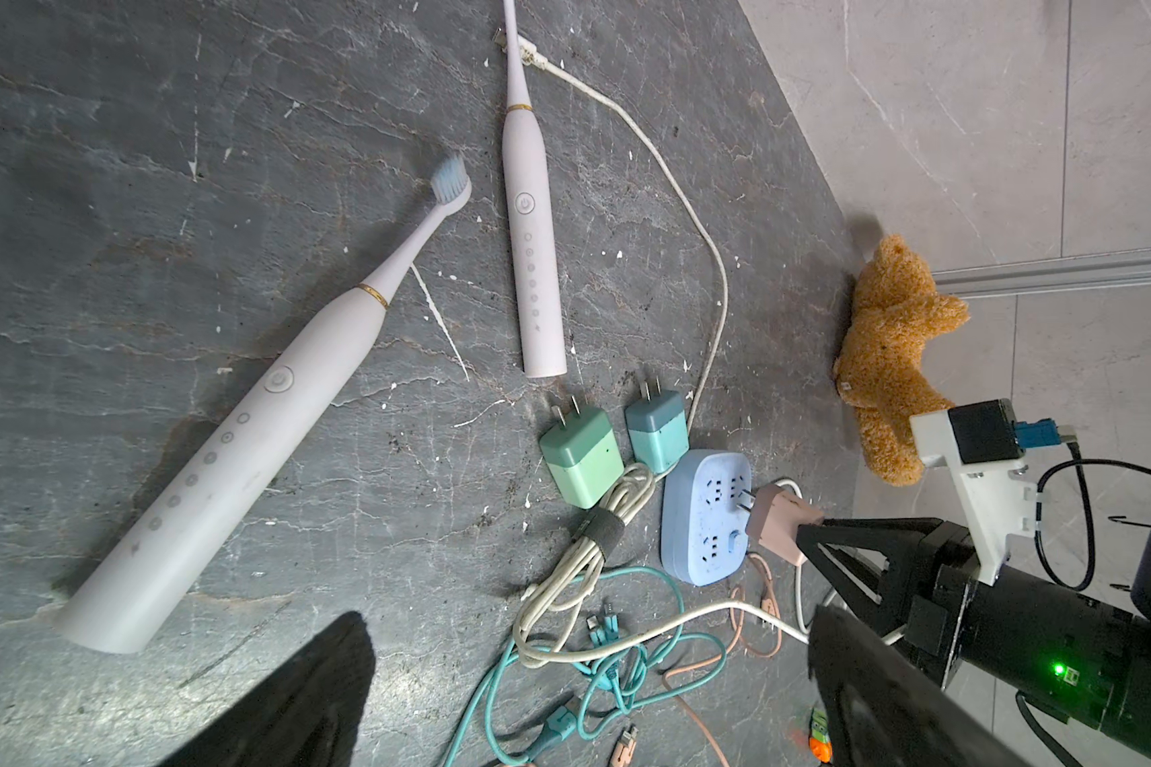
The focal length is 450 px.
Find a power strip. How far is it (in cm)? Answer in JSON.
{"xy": [705, 519], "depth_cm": 35.3}
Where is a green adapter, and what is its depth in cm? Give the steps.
Location: (579, 447)
Opposite edges: (569, 416), (596, 502)
Size in pixels = sqrt((596 - 569)^2 + (502 - 416)^2) = 90 px
True size: about 5.2 cm
Depth = focal length * true size / size in pixels = 450 * 5.2 / 90 = 26.0 cm
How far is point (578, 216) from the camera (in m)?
0.29
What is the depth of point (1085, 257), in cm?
64.3
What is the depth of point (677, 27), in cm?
36.1
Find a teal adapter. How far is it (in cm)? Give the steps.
Location: (656, 416)
Opposite edges: (629, 432), (685, 423)
Size in pixels = sqrt((685 - 629)^2 + (432 - 423)^2) = 57 px
True size: about 4.3 cm
Depth = focal length * true size / size in pixels = 450 * 4.3 / 57 = 33.9 cm
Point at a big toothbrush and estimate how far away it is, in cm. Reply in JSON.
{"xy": [122, 603], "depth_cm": 13.8}
